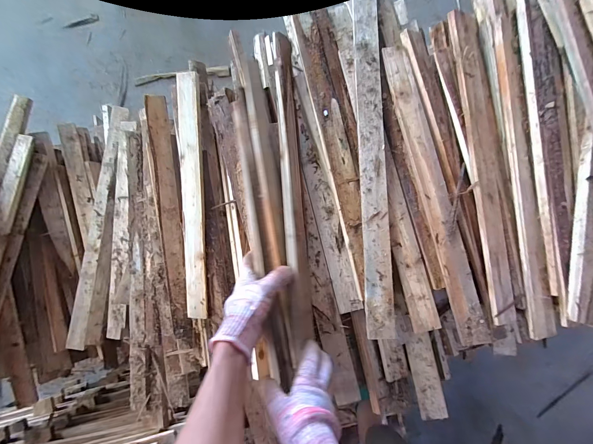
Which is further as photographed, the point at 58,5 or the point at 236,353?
the point at 58,5

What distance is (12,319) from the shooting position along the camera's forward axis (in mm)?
692

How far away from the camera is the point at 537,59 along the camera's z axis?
0.45 m

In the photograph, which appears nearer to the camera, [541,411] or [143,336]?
[143,336]

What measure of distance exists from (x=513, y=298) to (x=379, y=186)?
10.52 inches

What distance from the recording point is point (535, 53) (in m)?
0.45

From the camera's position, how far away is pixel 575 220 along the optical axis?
1.388 feet

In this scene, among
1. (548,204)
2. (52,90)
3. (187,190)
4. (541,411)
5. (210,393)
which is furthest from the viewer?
(52,90)

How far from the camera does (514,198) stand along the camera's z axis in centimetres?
45.5

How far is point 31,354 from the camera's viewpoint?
0.71m

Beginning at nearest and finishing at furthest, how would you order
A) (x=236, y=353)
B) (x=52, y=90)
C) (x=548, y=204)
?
(x=236, y=353), (x=548, y=204), (x=52, y=90)

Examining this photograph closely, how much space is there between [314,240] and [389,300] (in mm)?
151

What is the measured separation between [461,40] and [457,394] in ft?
4.66

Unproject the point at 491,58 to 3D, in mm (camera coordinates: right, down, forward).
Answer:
(322, -271, 481)

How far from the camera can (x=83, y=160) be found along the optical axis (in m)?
0.74

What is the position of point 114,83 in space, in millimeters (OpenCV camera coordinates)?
(-917, -703, 1470)

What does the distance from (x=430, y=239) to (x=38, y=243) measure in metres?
0.89

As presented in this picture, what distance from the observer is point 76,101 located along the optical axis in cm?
145.5

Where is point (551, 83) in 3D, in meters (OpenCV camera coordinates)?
(0.385, -0.209, 0.439)

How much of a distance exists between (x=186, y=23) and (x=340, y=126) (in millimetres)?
1641

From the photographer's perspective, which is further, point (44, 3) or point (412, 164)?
point (44, 3)

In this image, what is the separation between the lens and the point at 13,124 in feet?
2.24

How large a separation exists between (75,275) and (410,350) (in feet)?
2.57
